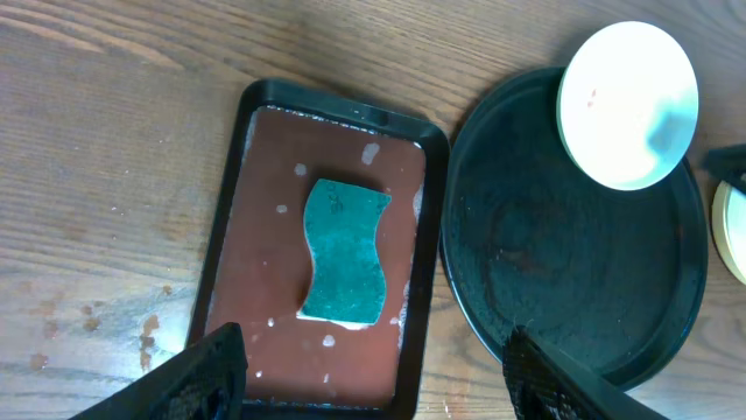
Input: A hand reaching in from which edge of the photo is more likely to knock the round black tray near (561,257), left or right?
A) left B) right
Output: B
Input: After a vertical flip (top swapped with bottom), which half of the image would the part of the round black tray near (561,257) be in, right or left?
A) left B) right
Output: B
